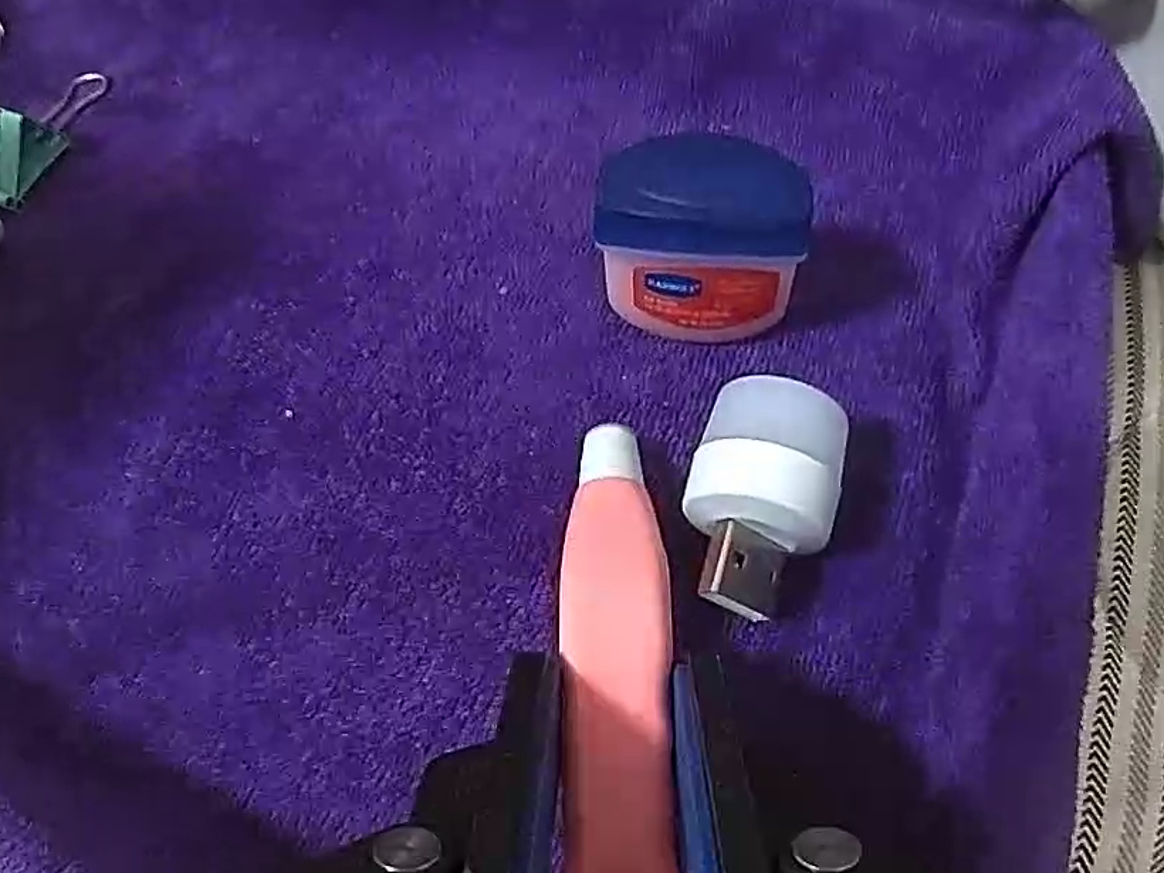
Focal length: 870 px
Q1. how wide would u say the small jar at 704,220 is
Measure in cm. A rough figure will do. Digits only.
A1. 4

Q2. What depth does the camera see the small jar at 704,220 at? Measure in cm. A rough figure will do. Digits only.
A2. 13

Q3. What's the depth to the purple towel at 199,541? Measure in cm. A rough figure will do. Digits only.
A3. 15

